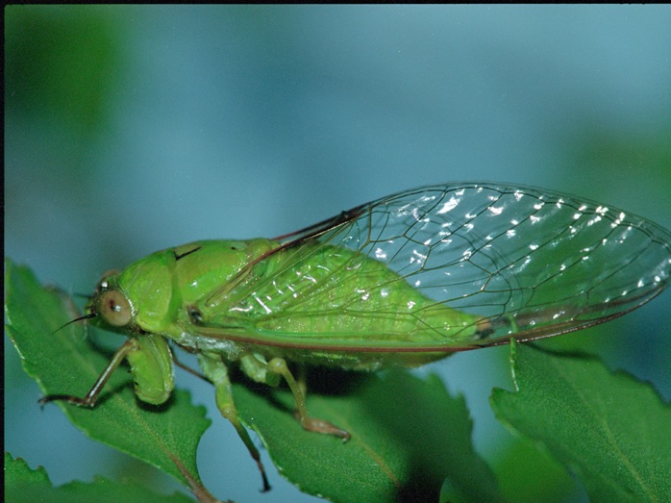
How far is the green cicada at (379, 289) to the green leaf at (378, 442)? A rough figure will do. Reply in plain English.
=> In the real scene, the green cicada at (379, 289) and the green leaf at (378, 442) are separated by 1 cm, point to point.
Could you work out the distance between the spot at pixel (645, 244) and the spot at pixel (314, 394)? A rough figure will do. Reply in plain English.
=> Going straight from the spot at pixel (645, 244) to the spot at pixel (314, 394) covers 2 cm.
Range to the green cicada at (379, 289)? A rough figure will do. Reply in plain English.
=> The green cicada at (379, 289) sits 5 cm from the camera.
